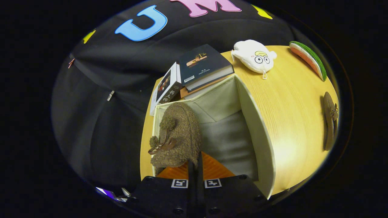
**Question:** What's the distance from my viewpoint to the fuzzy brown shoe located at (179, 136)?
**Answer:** 0.132 metres.

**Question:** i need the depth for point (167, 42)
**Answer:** 0.462 metres.

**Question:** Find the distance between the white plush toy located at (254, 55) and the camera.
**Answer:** 0.253 metres.

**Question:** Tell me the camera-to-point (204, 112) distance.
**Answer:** 0.252 metres.

